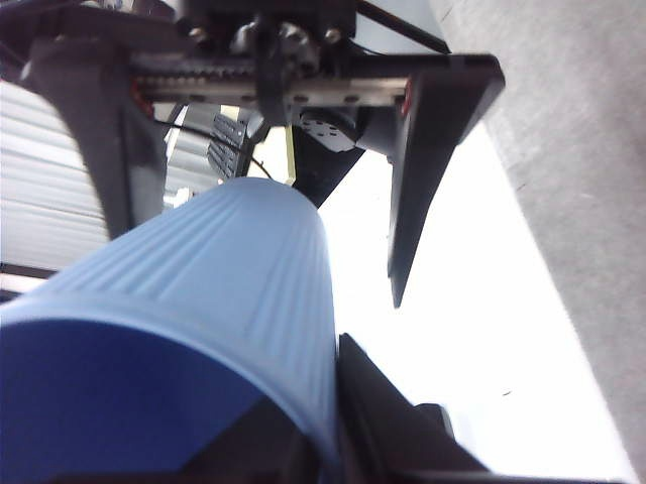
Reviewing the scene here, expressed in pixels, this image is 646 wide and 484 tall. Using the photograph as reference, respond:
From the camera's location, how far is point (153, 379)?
0.132m

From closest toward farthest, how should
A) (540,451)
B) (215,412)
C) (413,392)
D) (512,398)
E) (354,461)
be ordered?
(354,461), (215,412), (540,451), (512,398), (413,392)

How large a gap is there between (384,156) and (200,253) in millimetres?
416

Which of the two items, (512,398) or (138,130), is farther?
(512,398)

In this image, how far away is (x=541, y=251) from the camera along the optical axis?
29.5 centimetres

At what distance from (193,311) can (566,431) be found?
259mm

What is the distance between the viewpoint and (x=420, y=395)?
366 millimetres

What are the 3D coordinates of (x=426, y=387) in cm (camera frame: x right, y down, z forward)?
(7.5, 11.6, 36.2)

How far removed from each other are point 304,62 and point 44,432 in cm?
12.2

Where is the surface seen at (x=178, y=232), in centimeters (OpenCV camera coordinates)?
(-3.3, -0.2, 10.0)

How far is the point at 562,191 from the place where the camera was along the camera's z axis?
29.0 cm

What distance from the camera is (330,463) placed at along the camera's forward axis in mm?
78

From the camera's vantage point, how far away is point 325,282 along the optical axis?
118mm

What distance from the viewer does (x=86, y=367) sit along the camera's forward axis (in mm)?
115

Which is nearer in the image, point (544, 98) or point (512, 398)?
point (512, 398)

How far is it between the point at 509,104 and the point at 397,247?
236mm

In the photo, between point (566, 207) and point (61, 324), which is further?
point (566, 207)

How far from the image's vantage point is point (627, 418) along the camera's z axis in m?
0.231

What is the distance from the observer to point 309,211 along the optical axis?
0.152 meters

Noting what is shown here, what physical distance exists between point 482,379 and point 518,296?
63 millimetres

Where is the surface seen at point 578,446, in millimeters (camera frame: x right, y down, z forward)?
(135, 112, 250)

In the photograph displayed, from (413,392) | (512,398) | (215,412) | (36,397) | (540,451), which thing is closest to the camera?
(36,397)

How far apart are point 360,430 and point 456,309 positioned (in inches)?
11.22
